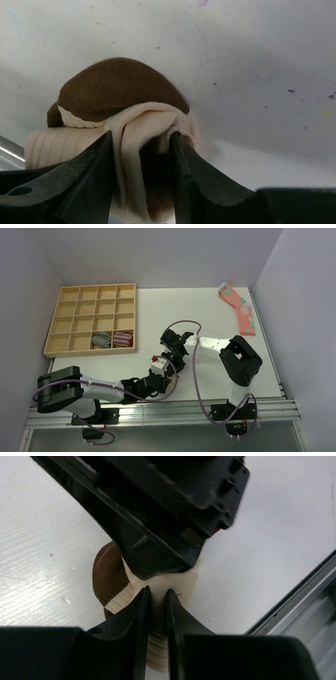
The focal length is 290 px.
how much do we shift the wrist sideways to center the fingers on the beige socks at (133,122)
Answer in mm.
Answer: 4 mm to the left
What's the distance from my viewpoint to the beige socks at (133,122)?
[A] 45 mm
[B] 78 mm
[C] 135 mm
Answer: C
